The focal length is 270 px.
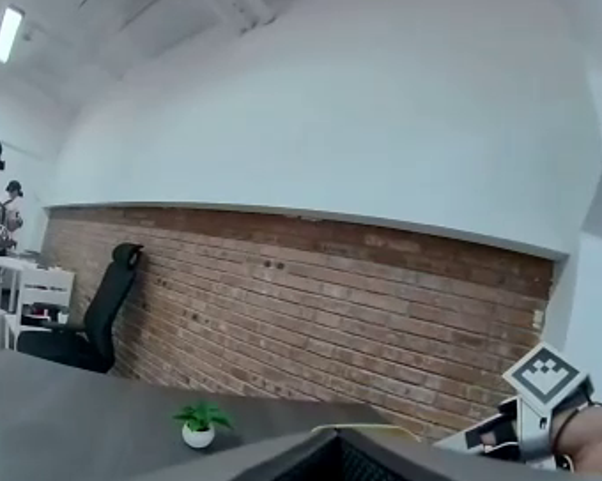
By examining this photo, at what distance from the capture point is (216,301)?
131.3 centimetres

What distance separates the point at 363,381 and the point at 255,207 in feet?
2.85

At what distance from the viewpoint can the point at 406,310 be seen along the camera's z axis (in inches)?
35.22

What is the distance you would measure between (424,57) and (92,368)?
237.7cm

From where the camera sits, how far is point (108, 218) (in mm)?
2178

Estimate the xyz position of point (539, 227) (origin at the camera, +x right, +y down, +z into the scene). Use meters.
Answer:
(0.736, -0.077, 0.660)

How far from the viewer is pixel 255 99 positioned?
1.41 m

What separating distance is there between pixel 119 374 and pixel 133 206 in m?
1.23

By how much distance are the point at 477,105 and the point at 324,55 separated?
806mm

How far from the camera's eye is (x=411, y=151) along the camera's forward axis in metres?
0.93

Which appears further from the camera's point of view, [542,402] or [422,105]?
[422,105]

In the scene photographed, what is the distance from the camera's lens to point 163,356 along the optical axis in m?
1.40

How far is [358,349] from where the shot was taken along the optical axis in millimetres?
928

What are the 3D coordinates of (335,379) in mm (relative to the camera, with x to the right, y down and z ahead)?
(128, 536, 931)

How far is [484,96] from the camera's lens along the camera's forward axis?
862 mm

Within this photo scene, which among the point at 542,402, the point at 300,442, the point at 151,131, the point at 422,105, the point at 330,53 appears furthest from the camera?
the point at 151,131

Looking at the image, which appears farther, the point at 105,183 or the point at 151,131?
the point at 105,183

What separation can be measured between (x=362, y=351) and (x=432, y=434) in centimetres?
40.9

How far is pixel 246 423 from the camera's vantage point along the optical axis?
0.56 m

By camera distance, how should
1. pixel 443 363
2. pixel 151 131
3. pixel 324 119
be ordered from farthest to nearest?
pixel 151 131
pixel 324 119
pixel 443 363

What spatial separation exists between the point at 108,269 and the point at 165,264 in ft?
1.67

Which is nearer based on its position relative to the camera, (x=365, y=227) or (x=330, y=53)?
(x=365, y=227)

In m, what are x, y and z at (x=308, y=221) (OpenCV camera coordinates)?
(0.034, -0.083, 1.194)
